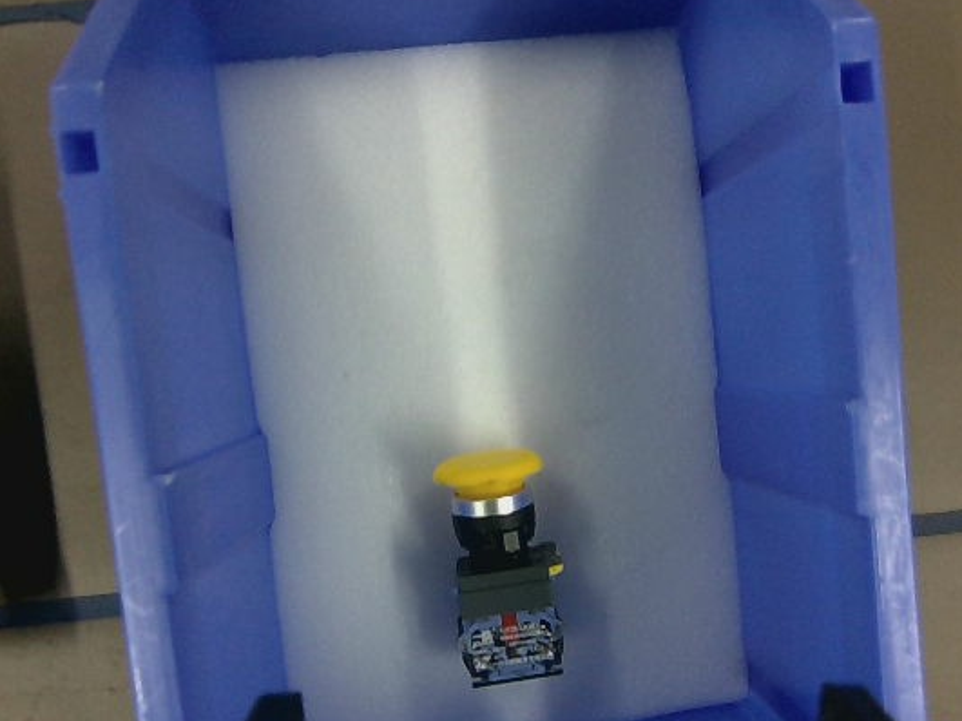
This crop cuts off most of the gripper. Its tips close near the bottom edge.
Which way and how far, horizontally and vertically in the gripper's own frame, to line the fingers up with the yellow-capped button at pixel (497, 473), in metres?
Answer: left 0.012 m; up 0.024 m
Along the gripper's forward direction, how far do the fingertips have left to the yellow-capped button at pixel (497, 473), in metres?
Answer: 0.125 m
